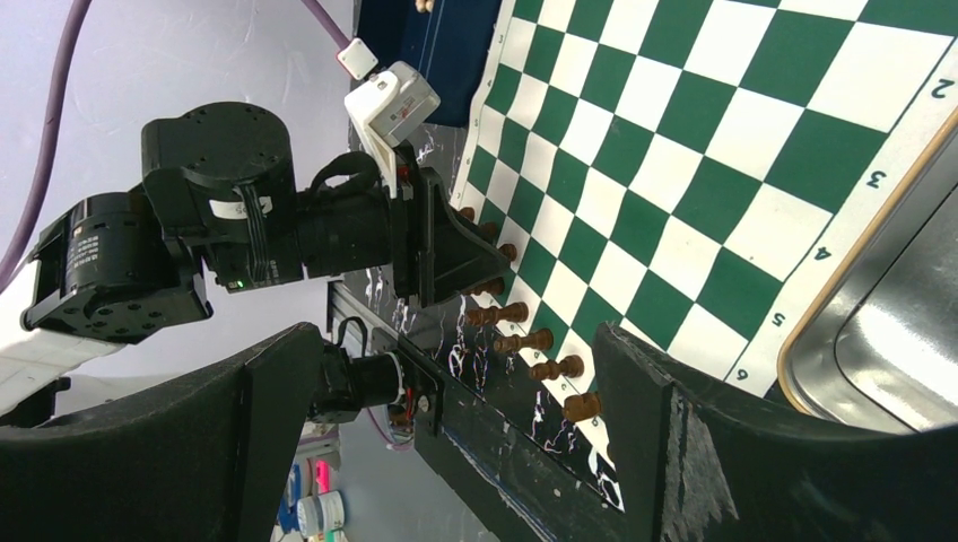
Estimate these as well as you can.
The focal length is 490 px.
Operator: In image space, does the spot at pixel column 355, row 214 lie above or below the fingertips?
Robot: Above
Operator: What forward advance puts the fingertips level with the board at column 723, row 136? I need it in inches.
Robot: Around 5.4in
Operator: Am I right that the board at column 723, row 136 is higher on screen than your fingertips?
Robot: Yes
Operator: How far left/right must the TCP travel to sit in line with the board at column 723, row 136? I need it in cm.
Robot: 13.8cm right
